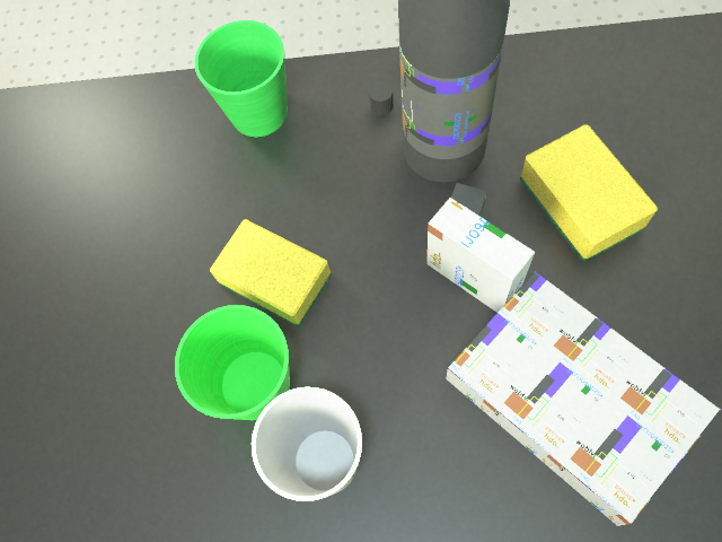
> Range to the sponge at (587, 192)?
57.8 centimeters
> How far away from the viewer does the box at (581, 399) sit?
51.7 centimeters
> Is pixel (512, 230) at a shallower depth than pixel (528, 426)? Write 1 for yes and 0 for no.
0
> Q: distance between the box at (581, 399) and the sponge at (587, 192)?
17.1 centimeters
